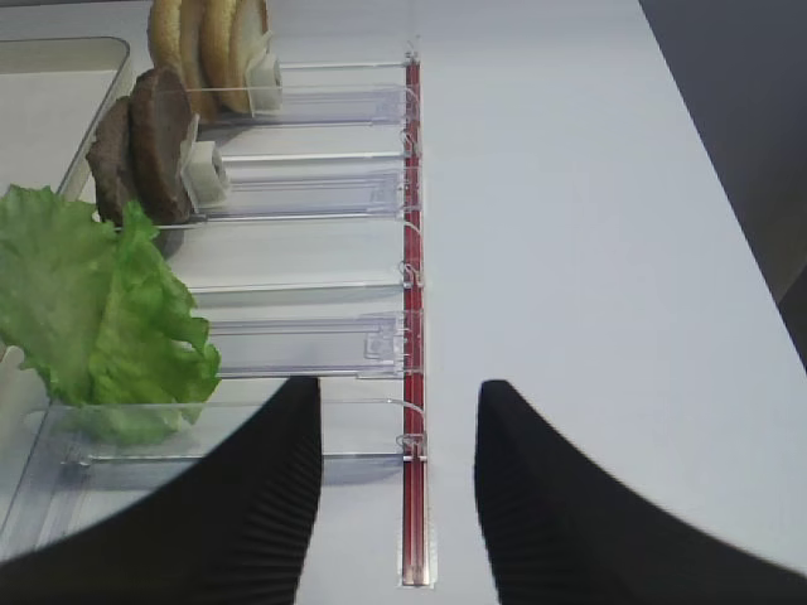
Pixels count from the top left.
If the meat patties at (x=145, y=150) is the target, which direction of camera turn would worsen the aim, left or right? -> right
As the camera sees it, are both 'the gripper isn't right of the lettuce at (x=93, y=315)' and 'the lettuce at (x=93, y=315) isn't left of the gripper' true? -> no
Turn the image upside down: which of the lettuce at (x=93, y=315) or the meat patties at (x=145, y=150) would now appear higher? -> the lettuce
Moving the lettuce at (x=93, y=315) the least distance sideways to touch a side border, which border, right or left, would it touch? -> left
